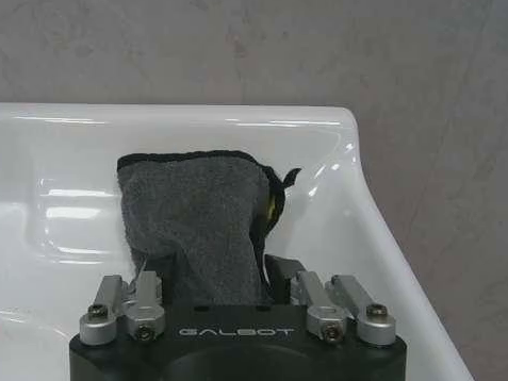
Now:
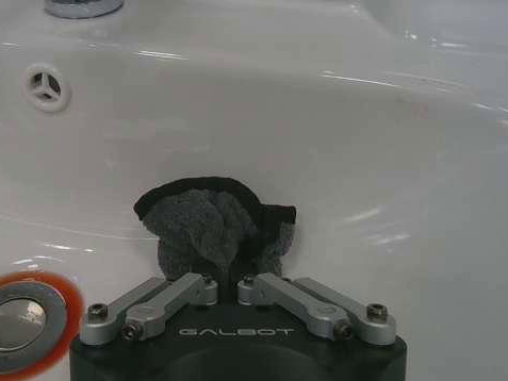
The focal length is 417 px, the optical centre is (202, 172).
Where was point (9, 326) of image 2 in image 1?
out of view
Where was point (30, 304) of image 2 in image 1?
out of view
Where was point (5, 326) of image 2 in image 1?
out of view
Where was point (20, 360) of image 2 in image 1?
out of view
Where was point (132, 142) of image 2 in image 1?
out of view
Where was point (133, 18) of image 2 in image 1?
out of view
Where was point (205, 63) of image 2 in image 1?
out of view
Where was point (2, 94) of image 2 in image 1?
out of view
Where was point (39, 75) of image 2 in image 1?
out of view
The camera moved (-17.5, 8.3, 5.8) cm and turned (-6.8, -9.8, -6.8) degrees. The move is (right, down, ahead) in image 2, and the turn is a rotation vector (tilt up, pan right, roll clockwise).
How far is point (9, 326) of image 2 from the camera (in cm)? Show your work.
Same point in image 1: out of view, so can't triangulate
Estimated depth ≈ 22.0 cm
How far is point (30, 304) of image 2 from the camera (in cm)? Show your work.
Same point in image 1: out of view, so can't triangulate
Estimated depth ≈ 22.8 cm
